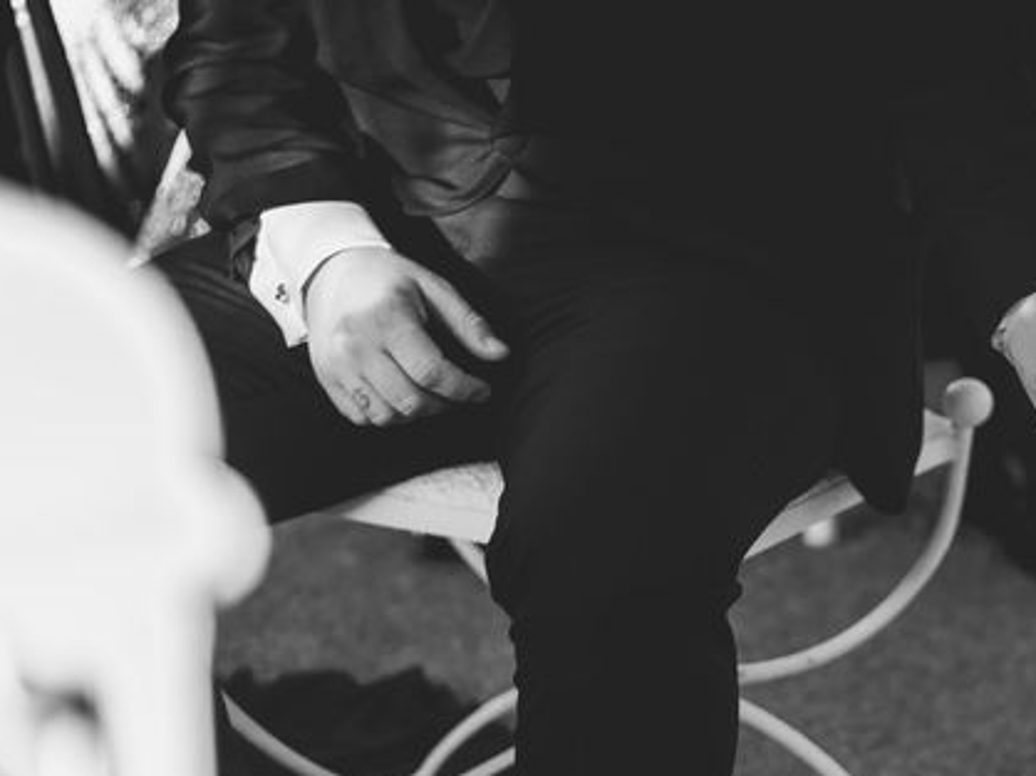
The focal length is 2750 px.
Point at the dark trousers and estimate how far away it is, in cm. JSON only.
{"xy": [571, 564], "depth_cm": 163.4}
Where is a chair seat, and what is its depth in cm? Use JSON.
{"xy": [482, 489], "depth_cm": 177.4}
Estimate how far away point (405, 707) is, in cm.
245.9
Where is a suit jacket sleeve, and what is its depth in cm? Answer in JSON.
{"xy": [992, 192], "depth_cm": 179.8}
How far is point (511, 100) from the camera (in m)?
1.820
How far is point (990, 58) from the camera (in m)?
1.836
